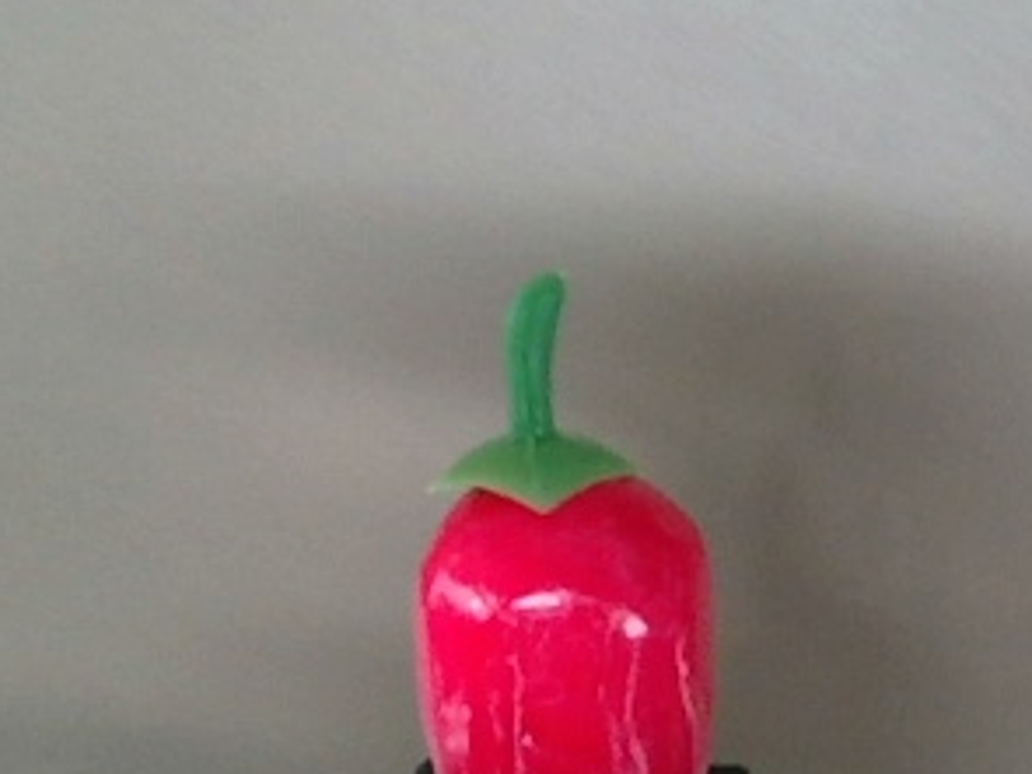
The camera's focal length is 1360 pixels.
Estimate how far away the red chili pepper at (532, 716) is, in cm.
14.3
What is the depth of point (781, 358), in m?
0.236
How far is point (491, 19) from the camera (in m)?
0.230
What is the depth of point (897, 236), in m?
0.230
